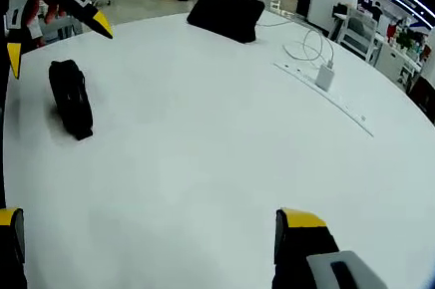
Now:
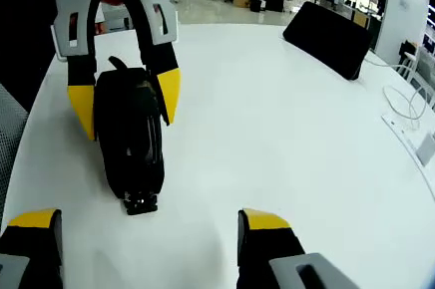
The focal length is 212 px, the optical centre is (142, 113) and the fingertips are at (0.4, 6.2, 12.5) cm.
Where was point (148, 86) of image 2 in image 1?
[73, 63]
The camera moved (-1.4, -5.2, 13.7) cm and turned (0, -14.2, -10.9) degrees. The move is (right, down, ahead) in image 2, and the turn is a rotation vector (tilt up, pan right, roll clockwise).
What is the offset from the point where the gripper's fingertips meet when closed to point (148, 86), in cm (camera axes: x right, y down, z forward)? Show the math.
Same point in image 1: (73, 63)
Lens distortion: too large to triangulate
Estimated depth ≈ 14.1 cm
Right of the camera = (x - centre x) * depth / focal length = (148 - 142) * 14.1 / 212 = 0.4 cm
Down from the camera = (y - centre y) * depth / focal length = (86 - 113) * 14.1 / 212 = -1.8 cm
From the fingertips = (right, down, depth) - fingertips = (0.4, -1.8, 14.1) - (0.4, 6.2, 12.5) = (0.0, -8.0, 1.6) cm
Would the fingertips close on that exact spot? no
